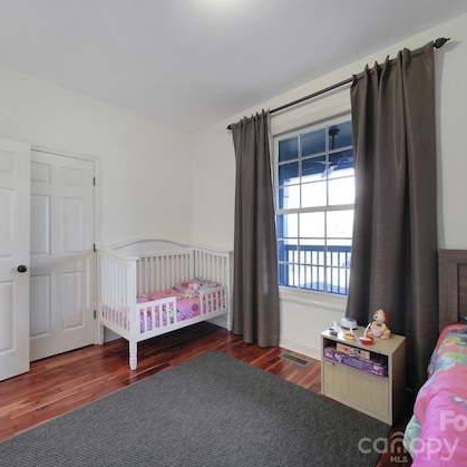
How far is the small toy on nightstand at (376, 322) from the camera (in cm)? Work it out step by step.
Edge pixels: (381, 308), (381, 339)
Real size ≈ 20.0 cm
Size in the image = 339 - 308 = 31 px
Focal length ≈ 270 px
Depth = focal length · real size / size in the image = 270 · 20.0 / 31 = 174.2 cm
